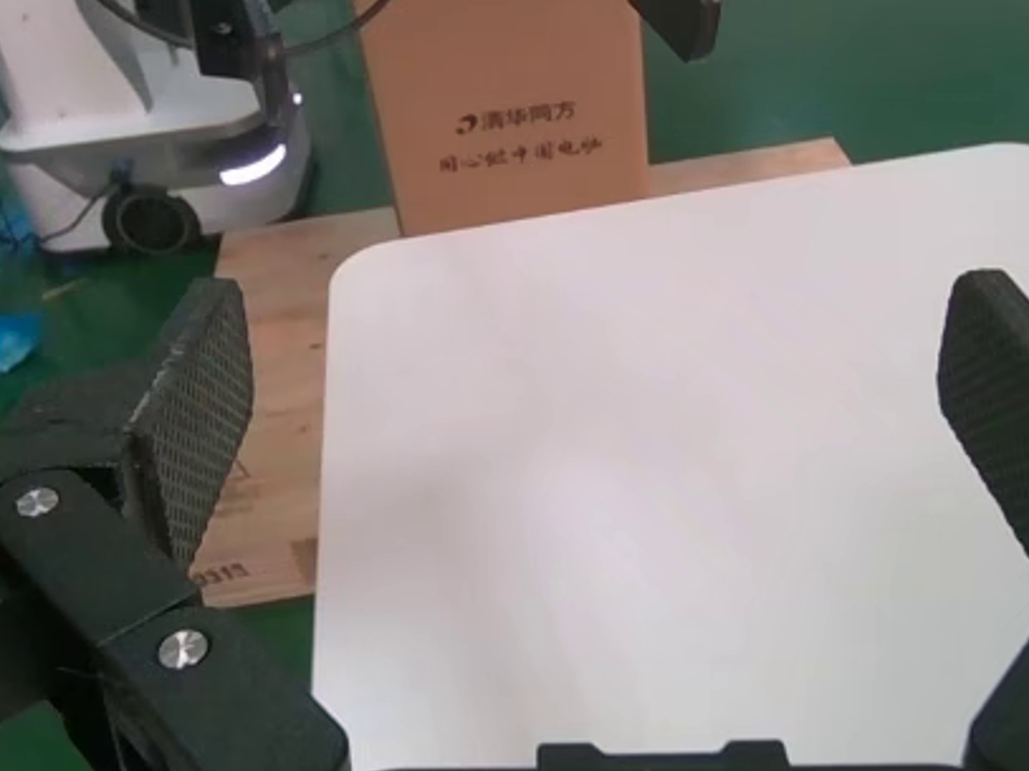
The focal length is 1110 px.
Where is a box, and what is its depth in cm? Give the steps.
Pixel: (501, 44)
Opposite edges: (376, 107), (640, 63)
Apparent size = √((640 - 376)² + (107 - 63)²) = 268 px
Actual size ≈ 39.7 cm
Depth = focal length × actual size / apparent size = 1110 × 39.7 / 268 = 164.4 cm
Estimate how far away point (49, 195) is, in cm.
240.2
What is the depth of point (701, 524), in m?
0.600
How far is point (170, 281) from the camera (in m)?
2.498
